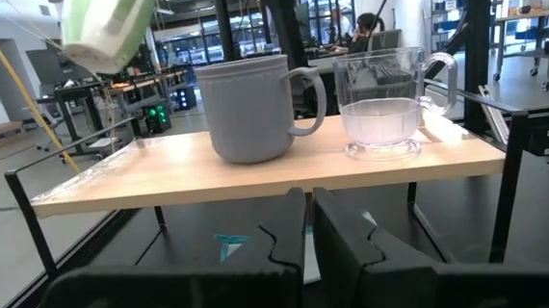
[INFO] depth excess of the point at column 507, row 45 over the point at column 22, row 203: 348.3 cm
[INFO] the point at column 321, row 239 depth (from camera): 9.0 cm
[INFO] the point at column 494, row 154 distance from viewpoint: 23.3 cm
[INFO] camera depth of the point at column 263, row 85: 26.5 cm
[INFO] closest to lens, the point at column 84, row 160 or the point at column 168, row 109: The point at column 84, row 160
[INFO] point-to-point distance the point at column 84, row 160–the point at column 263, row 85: 425.2 cm
